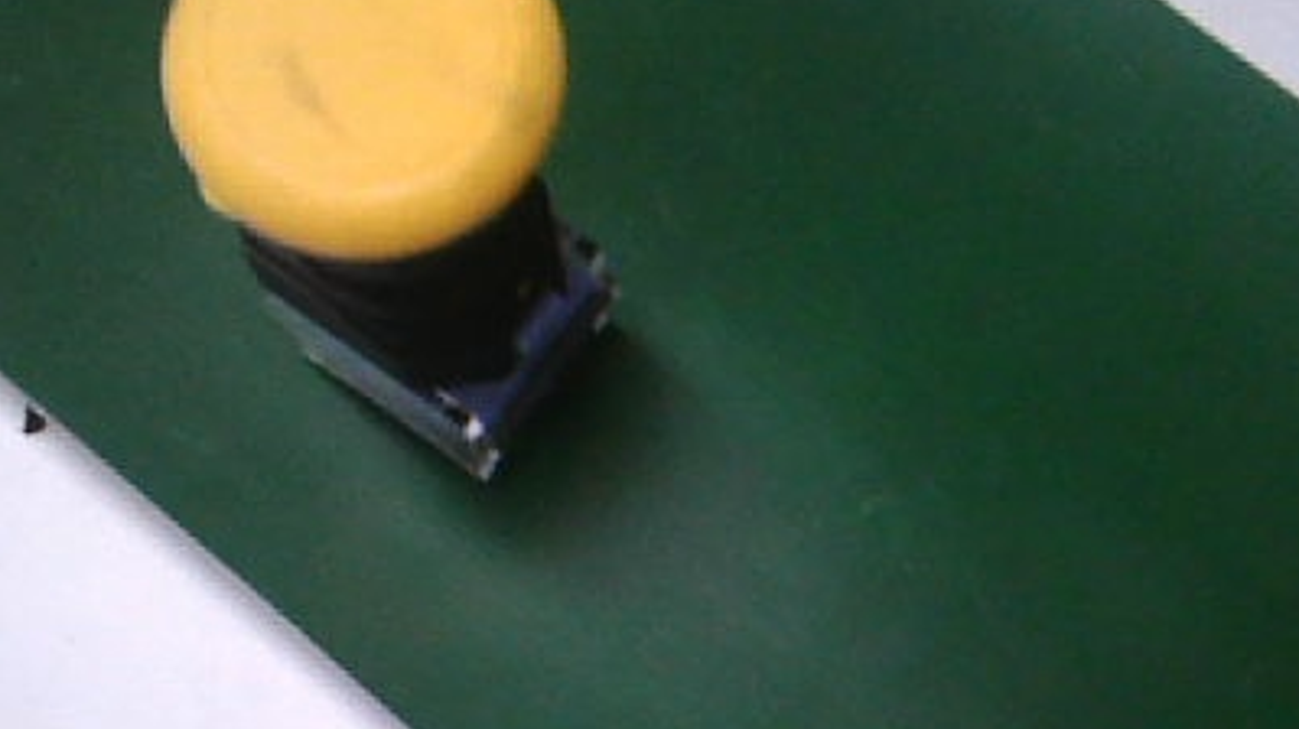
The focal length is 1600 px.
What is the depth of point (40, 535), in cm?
28.9
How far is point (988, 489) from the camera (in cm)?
21.9
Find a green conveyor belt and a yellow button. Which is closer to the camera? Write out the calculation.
Green conveyor belt: pixel (1069, 493), depth ≈ 21.9 cm
Yellow button: pixel (366, 37), depth ≈ 11.3 cm
Compare the depths: 11.3 < 21.9
Closer: yellow button
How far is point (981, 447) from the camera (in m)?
0.221
